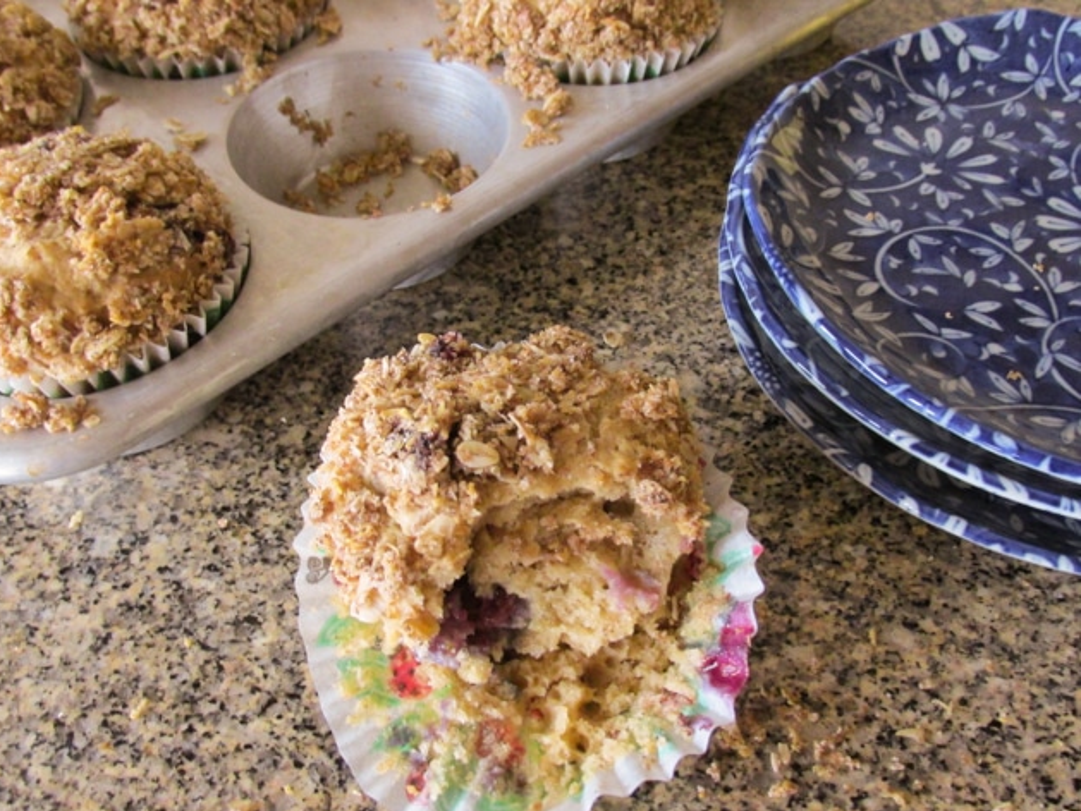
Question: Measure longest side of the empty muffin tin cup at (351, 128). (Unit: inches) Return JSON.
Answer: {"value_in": 3.0}

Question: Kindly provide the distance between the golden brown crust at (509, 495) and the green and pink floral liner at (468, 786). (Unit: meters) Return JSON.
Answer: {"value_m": 0.052}

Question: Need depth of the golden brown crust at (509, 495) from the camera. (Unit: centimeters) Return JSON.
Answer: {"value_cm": 25.0}

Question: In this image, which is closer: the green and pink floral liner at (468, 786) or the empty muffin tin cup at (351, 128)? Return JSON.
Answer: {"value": "green and pink floral liner"}

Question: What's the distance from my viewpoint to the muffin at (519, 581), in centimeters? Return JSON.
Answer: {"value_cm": 25.7}

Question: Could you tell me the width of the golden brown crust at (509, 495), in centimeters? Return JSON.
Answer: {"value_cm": 7.1}

